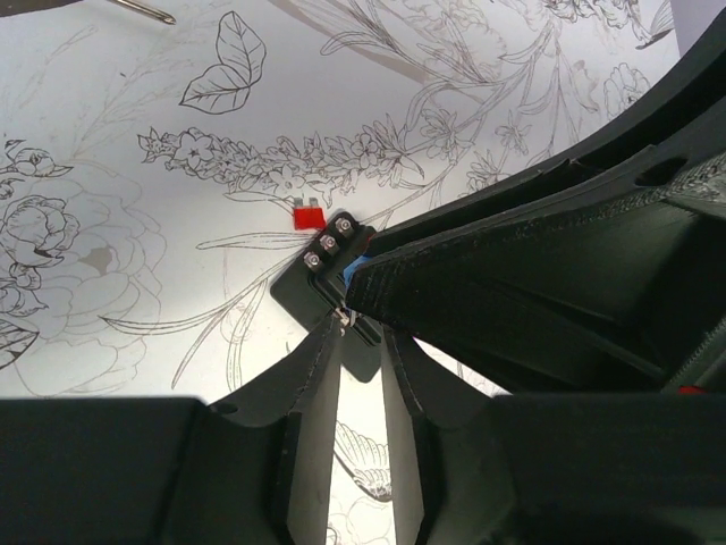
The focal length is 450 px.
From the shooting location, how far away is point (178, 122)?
0.23 metres

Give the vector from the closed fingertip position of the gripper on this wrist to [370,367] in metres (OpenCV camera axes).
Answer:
(0.010, 0.040, 0.127)

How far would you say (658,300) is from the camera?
0.349 ft

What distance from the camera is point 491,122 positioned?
35.6 cm

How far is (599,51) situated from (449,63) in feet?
0.70

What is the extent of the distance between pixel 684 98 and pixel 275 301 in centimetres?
20.3

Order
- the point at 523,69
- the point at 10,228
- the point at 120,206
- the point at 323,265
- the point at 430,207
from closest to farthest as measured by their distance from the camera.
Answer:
1. the point at 10,228
2. the point at 120,206
3. the point at 323,265
4. the point at 430,207
5. the point at 523,69

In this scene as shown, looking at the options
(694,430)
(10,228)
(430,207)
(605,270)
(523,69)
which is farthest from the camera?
(523,69)

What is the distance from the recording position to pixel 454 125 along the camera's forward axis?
0.33 m

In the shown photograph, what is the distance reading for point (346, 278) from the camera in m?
0.13

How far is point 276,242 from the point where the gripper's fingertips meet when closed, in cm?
12.0

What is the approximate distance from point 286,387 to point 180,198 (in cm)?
17.6

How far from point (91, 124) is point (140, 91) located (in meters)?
0.03

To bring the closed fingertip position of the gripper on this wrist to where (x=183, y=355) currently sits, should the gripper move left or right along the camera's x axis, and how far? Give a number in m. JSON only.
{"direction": "left", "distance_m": 0.086}

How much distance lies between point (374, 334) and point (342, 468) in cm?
8.3

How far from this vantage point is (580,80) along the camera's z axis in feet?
1.39

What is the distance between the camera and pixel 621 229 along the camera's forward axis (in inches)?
3.93

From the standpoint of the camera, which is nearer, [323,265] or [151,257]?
[151,257]

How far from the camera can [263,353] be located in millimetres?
247

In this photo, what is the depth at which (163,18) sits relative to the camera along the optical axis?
231 millimetres

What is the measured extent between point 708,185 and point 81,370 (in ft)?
0.78

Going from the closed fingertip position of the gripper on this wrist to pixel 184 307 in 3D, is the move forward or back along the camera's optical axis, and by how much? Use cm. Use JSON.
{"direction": "forward", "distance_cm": 7.8}

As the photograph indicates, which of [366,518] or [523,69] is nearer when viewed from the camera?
[366,518]

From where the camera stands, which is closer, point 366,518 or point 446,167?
point 366,518

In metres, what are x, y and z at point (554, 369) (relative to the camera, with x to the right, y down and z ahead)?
(0.051, 0.026, 0.119)

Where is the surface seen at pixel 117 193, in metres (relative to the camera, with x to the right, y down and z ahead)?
(-0.120, -0.039, 0.215)

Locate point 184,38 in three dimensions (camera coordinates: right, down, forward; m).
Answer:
(-0.096, -0.126, 0.235)
